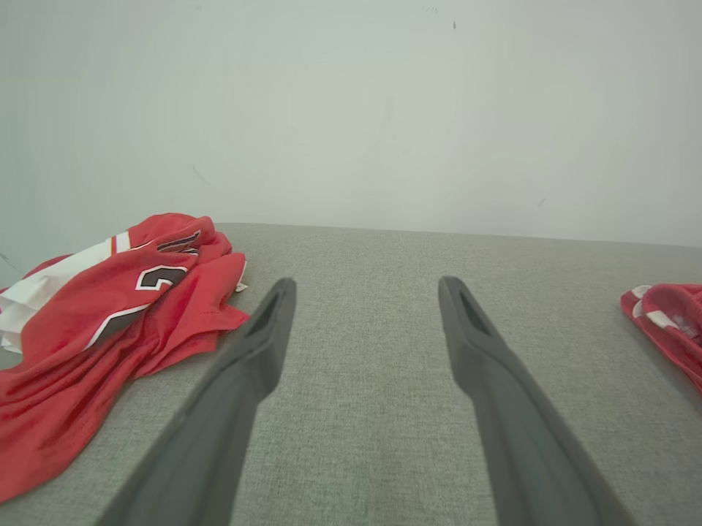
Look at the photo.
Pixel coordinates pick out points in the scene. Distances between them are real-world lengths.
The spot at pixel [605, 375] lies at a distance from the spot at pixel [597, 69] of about 49.3 cm.
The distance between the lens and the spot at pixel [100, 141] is 61.5 cm.
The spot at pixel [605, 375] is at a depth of 23.2 cm.
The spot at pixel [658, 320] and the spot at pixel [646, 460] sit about 11.0 cm from each other.
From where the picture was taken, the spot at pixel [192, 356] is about 25.5 cm away.
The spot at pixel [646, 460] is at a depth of 18.3 cm.
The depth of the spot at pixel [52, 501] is 17.4 cm.
